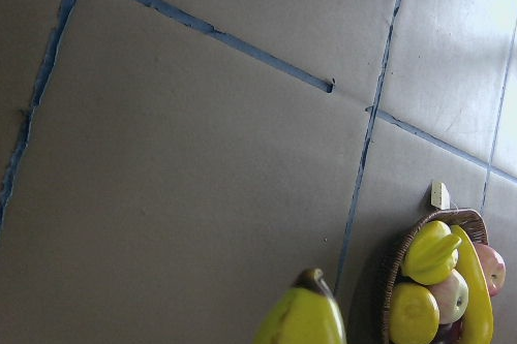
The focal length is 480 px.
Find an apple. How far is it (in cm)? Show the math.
Pixel: (493, 267)
Edge pixels: (486, 245), (500, 289)
Size in pixels = √((500 - 486)² + (289 - 245)²) = 46 px
Actual size ≈ 6.9 cm
Distance = focal length · actual size / size in pixels = 480 · 6.9 / 46 = 72.0 cm
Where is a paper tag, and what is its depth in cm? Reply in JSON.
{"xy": [441, 200], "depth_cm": 72.5}
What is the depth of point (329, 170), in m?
0.553
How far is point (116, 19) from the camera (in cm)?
36.0
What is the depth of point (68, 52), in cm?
33.8
